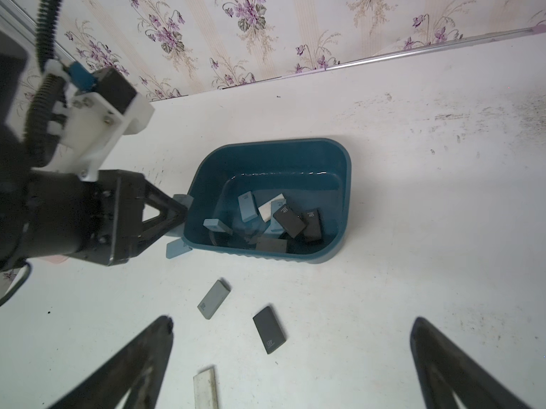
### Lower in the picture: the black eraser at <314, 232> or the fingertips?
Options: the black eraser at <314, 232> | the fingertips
the fingertips

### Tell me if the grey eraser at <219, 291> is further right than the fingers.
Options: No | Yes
No

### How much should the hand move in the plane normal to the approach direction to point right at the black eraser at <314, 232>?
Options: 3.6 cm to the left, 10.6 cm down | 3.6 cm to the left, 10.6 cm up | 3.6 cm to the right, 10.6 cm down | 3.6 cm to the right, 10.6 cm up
3.6 cm to the right, 10.6 cm down

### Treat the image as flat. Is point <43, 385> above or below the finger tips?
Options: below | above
below

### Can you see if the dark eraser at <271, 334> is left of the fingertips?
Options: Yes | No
Yes

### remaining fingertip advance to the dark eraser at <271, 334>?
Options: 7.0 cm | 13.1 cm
13.1 cm

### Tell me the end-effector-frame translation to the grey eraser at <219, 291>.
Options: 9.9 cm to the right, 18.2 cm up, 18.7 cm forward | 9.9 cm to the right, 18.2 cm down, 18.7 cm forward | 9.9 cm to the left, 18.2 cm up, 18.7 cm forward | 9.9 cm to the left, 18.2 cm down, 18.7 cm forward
9.9 cm to the left, 18.2 cm down, 18.7 cm forward

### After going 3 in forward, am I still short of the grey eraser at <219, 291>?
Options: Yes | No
Yes

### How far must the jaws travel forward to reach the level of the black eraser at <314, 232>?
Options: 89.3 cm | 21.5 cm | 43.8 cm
21.5 cm

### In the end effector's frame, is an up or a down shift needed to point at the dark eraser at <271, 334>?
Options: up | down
down

